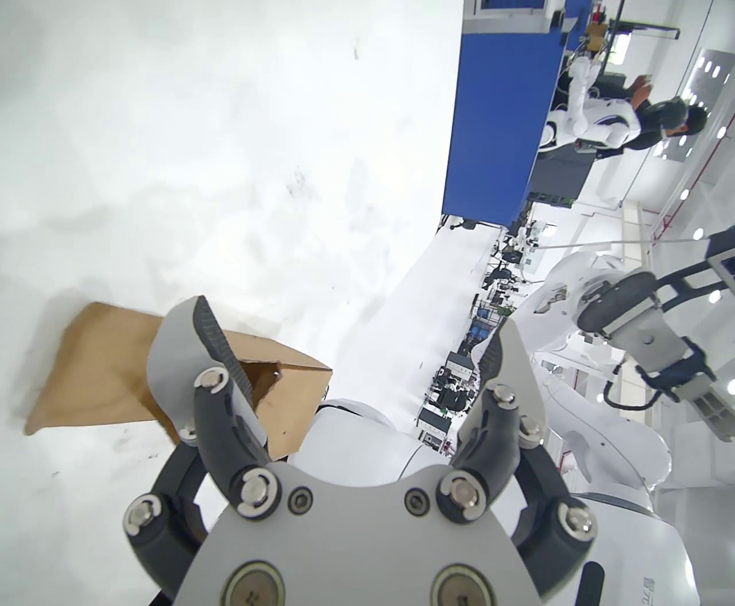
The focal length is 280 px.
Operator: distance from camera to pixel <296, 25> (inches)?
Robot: 7.4 inches
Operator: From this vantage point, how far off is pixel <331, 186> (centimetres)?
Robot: 28.5 centimetres
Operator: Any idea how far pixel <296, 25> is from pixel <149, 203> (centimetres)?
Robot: 16.7 centimetres
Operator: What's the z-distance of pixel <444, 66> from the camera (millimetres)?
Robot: 396 millimetres
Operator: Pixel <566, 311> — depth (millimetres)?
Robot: 351 millimetres
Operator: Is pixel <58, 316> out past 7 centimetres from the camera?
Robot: yes
